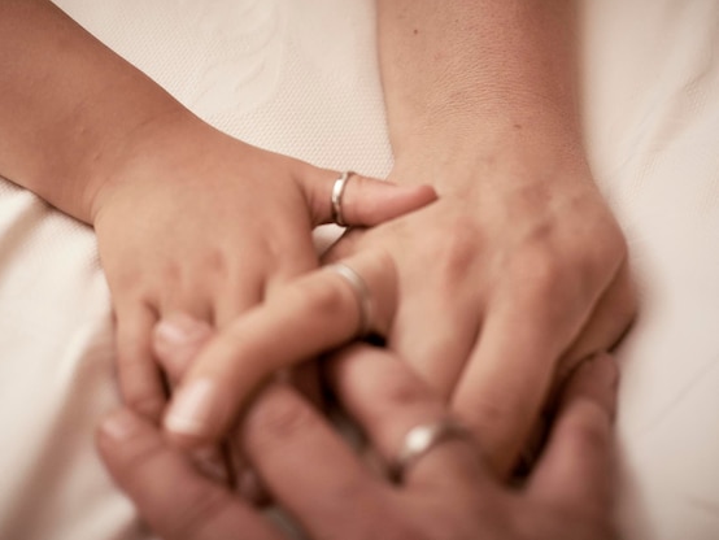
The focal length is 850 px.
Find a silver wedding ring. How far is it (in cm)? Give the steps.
Location: (423, 444)
Endpoints: (389, 469), (454, 421)
Size in pixels = √((454 - 389)² + (469 - 421)²) = 81 px
True size ≈ 2.1 cm
Distance = focal length · true size / size in pixels = 850 · 2.1 / 81 = 22.0 cm
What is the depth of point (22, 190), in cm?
30.3
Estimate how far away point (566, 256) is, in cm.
27.3
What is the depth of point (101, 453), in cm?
23.8
